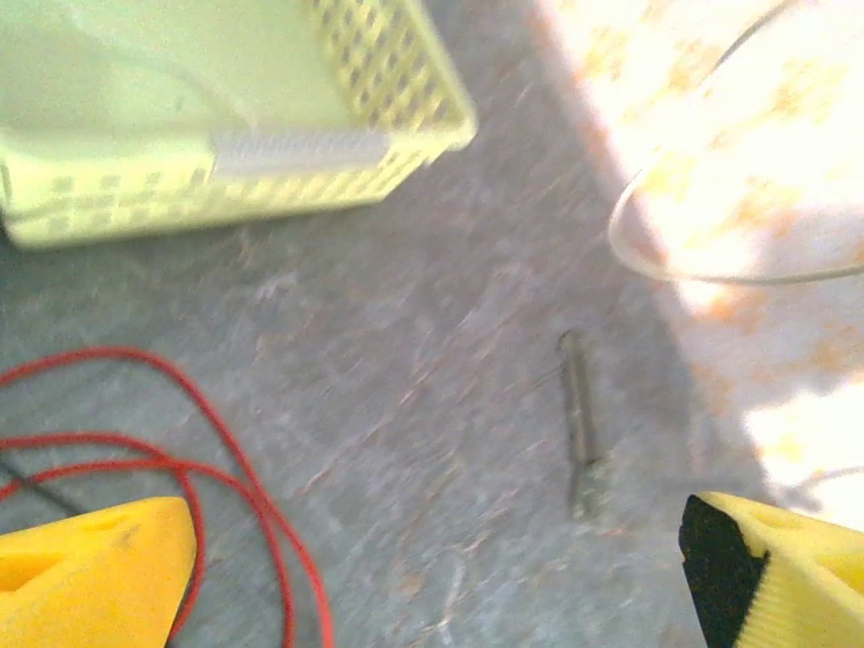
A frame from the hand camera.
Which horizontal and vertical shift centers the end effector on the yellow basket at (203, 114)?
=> left 12.2 centimeters, up 5.1 centimeters
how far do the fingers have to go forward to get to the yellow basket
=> 22.8 centimeters
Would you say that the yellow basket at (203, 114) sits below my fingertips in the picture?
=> no
